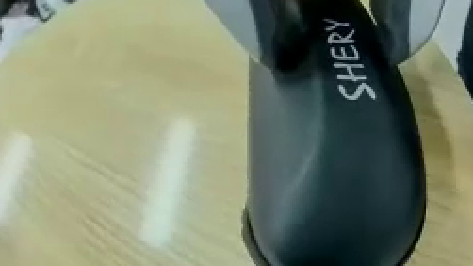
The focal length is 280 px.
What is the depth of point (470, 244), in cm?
12.1
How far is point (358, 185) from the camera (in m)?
0.106
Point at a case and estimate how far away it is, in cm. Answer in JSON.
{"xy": [336, 163], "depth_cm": 10.8}
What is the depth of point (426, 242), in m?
0.126
